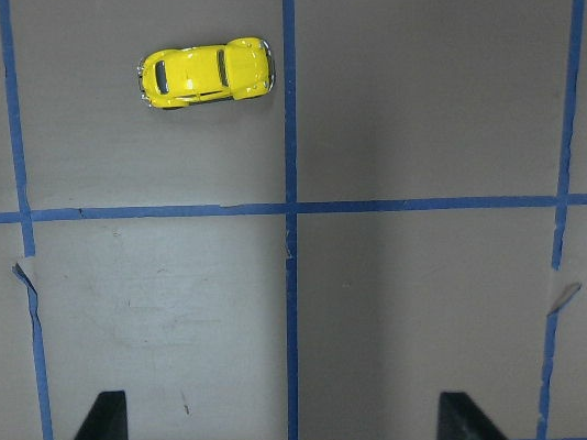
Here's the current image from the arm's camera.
The lateral shift required before the jaws line up with the yellow beetle car is 18 millimeters to the left.
Seen from the camera, the yellow beetle car lies at a depth of 412 millimeters.
The up/down offset of the yellow beetle car from the tool axis, in the end effector's frame, is 151 millimeters up.
